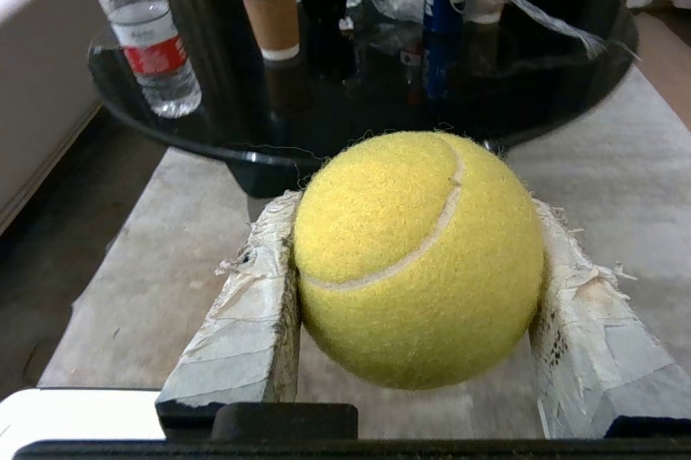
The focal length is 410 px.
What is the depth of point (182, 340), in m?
0.806
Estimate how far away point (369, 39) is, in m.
0.670
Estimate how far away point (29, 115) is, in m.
0.874
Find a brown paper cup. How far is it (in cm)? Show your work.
Position in the image: (281, 32)
Endpoints: (253, 31), (297, 28)
Size in pixels = √((297 - 253)² + (31 - 28)²) = 44 px
Physical size ≈ 6.6 cm
Depth = focal length · physical size / size in pixels = 410 · 6.6 / 44 = 61.5 cm
